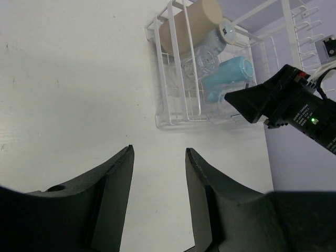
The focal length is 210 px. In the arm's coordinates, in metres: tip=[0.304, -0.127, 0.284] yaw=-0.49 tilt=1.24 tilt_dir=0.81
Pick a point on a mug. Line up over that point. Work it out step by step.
Mug: pixel (228, 76)
Spot straight below the gripper: (67, 168)
Error right in the picture ~ 0.296 m
Error up in the picture ~ 0.225 m
Picture right, in the arm's axes = (cos(yaw), sin(yaw)) = (cos(-0.49), sin(-0.49)) = (0.882, -0.471)
Picture up, in the arm's axes = (-sin(yaw), cos(yaw)) = (0.471, 0.882)
Move = error right * picture right + error up * picture up = 0.296 * (0.882, -0.471) + 0.225 * (0.471, 0.882) = (0.367, 0.059) m
Target = tip + move = (0.304, -0.127) + (0.367, 0.059) = (0.671, -0.068) m
Length of the move = sqrt(0.367**2 + 0.059**2) = 0.372 m
Already lined up (within 0.02 m)? 0.372 >= 0.02, so no
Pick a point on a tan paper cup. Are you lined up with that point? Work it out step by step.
Tan paper cup: pixel (202, 20)
Spot straight below the gripper: (67, 168)
Error right in the picture ~ 0.165 m
Error up in the picture ~ 0.282 m
Picture right, in the arm's axes = (cos(yaw), sin(yaw)) = (cos(-0.49), sin(-0.49)) = (0.882, -0.471)
Picture up, in the arm's axes = (-sin(yaw), cos(yaw)) = (0.471, 0.882)
Move = error right * picture right + error up * picture up = 0.165 * (0.882, -0.471) + 0.282 * (0.471, 0.882) = (0.278, 0.171) m
Target = tip + move = (0.304, -0.127) + (0.278, 0.171) = (0.582, 0.044) m
Length of the move = sqrt(0.278**2 + 0.171**2) = 0.326 m
Lined up (within 0.02 m)? 0.326 >= 0.02, so no
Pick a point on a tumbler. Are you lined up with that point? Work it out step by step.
Tumbler: pixel (207, 55)
Spot straight below the gripper: (67, 168)
Error right in the picture ~ 0.213 m
Error up in the picture ~ 0.242 m
Picture right, in the arm's axes = (cos(yaw), sin(yaw)) = (cos(-0.49), sin(-0.49)) = (0.882, -0.471)
Picture up, in the arm's axes = (-sin(yaw), cos(yaw)) = (0.471, 0.882)
Move = error right * picture right + error up * picture up = 0.213 * (0.882, -0.471) + 0.242 * (0.471, 0.882) = (0.302, 0.113) m
Target = tip + move = (0.304, -0.127) + (0.302, 0.113) = (0.606, -0.014) m
Length of the move = sqrt(0.302**2 + 0.113**2) = 0.322 m
Lined up (within 0.02 m)? 0.322 >= 0.02, so no
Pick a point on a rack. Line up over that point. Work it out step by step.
Rack: pixel (174, 100)
Spot straight below the gripper: (67, 168)
Error right in the picture ~ 0.232 m
Error up in the picture ~ 0.186 m
Picture right, in the arm's axes = (cos(yaw), sin(yaw)) = (cos(-0.49), sin(-0.49)) = (0.882, -0.471)
Picture up, in the arm's axes = (-sin(yaw), cos(yaw)) = (0.471, 0.882)
Move = error right * picture right + error up * picture up = 0.232 * (0.882, -0.471) + 0.186 * (0.471, 0.882) = (0.292, 0.055) m
Target = tip + move = (0.304, -0.127) + (0.292, 0.055) = (0.596, -0.072) m
Length of the move = sqrt(0.292**2 + 0.055**2) = 0.297 m
Already lined up (within 0.02 m)? 0.297 >= 0.02, so no
